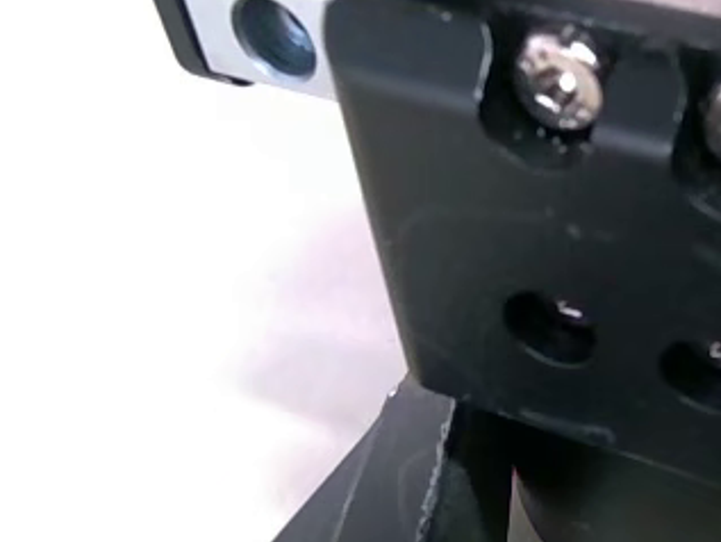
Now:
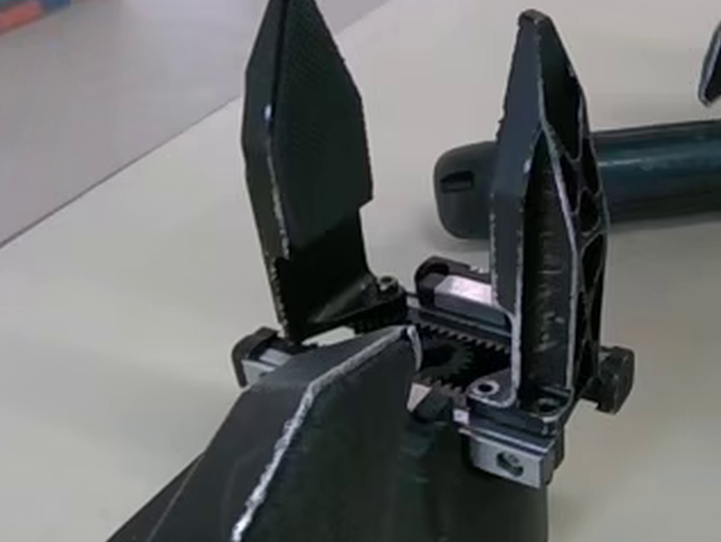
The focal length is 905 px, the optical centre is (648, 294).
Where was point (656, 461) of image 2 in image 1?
out of view
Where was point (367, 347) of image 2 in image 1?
on the gripper
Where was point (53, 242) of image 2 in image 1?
out of view
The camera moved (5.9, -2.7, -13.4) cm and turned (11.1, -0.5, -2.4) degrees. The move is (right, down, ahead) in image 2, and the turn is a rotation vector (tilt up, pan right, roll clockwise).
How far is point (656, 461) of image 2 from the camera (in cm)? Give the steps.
Match in image 1: out of view, so can't triangulate
Depth by eye ≈ 26.3 cm
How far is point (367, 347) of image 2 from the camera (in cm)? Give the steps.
Match in image 1: it moves with the camera, so can't triangulate
Depth by eye ≈ 9.2 cm
